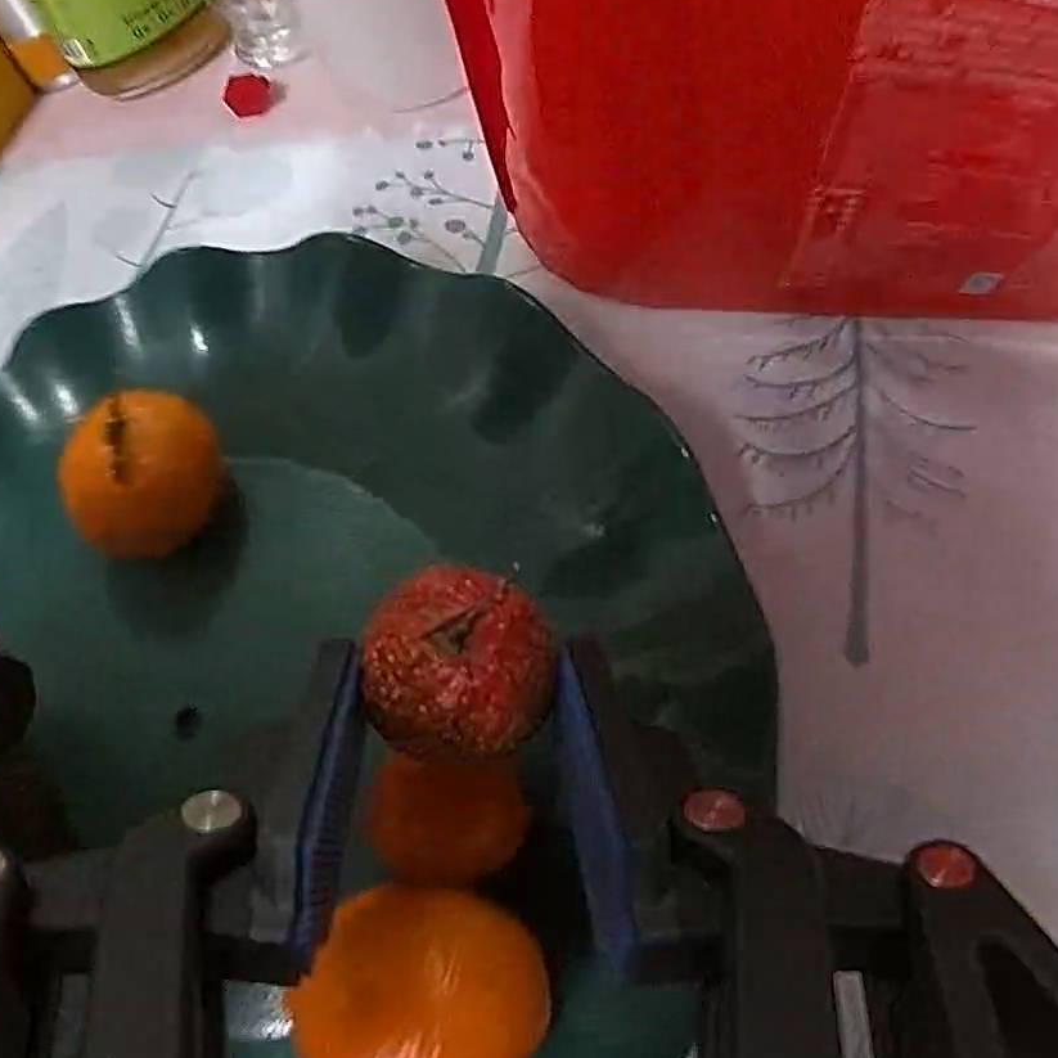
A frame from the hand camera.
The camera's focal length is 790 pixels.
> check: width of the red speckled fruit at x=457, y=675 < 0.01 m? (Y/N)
N
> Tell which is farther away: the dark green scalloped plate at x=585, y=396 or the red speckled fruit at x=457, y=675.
The dark green scalloped plate
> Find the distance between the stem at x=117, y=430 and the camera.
About 0.158 m
